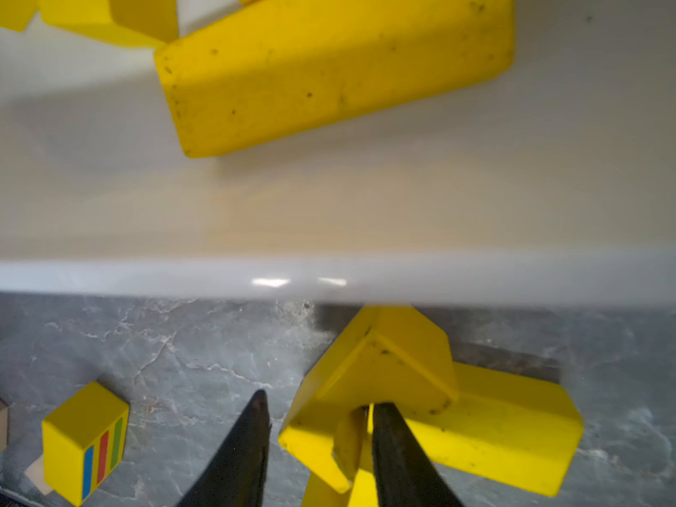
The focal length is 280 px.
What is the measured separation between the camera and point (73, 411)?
147mm

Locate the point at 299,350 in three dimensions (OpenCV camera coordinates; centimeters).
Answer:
(-1.7, 3.8, 12.0)

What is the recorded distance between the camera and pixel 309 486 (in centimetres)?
11.4

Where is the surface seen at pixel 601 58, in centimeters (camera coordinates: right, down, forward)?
(6.1, -4.3, 7.1)

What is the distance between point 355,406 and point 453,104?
0.085 metres

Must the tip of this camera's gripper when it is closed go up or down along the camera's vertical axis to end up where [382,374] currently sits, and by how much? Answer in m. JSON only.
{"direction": "up", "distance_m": 0.017}

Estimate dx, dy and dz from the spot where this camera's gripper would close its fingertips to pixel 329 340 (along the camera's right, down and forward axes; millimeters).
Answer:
(3, -16, 19)

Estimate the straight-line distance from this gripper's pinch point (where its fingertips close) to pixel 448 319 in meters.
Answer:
0.053

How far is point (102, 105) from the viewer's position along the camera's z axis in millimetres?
101

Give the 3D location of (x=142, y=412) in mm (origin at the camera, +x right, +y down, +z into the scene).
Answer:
(-117, 88, 162)

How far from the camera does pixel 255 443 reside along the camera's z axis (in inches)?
3.00

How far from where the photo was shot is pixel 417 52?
66 millimetres

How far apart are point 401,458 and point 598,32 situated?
0.340 ft

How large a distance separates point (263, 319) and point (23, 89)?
133 millimetres

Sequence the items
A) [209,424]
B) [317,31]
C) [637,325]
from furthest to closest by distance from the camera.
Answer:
[209,424], [637,325], [317,31]

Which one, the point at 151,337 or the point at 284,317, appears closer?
the point at 284,317

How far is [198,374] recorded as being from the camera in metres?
0.140

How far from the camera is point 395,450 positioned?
0.074m

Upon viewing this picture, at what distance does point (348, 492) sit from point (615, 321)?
0.329 feet

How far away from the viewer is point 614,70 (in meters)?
0.071

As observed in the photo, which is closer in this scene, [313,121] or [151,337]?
[313,121]

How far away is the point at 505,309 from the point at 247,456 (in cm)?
8.6

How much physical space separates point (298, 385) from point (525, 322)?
9.0 centimetres

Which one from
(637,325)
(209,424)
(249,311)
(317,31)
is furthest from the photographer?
(209,424)

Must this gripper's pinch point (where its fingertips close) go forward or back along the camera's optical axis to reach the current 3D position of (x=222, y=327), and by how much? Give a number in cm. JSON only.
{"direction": "forward", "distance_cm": 3.0}

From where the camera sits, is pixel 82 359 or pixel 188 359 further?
pixel 82 359

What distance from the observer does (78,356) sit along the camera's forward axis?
0.525 ft
